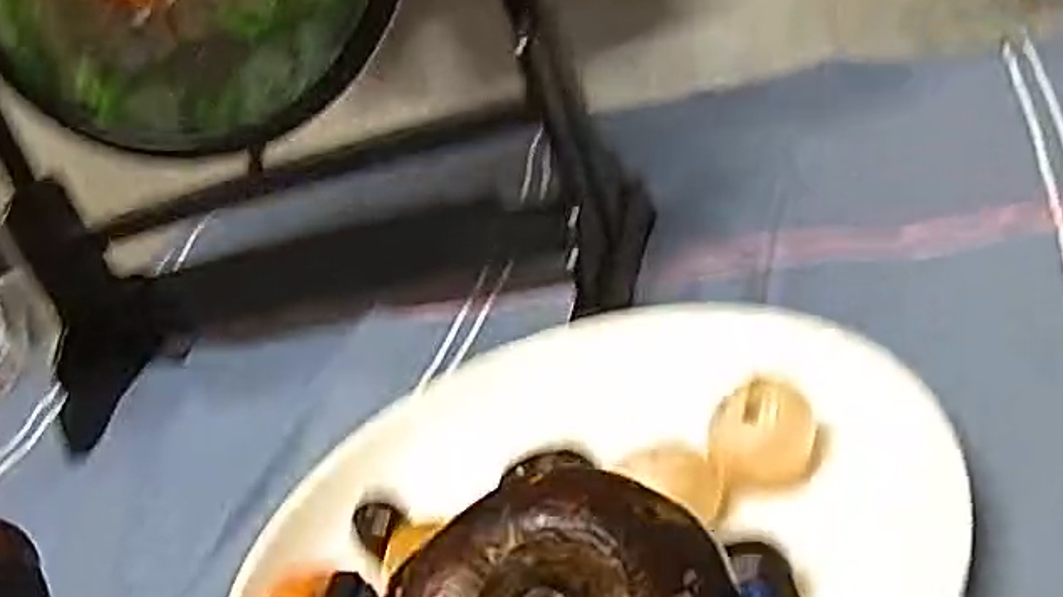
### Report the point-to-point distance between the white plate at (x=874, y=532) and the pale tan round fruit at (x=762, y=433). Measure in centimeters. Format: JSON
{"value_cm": 5.1}

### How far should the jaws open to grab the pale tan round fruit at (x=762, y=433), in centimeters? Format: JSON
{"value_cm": 3.6}

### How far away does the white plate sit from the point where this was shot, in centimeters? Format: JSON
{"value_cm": 30.9}

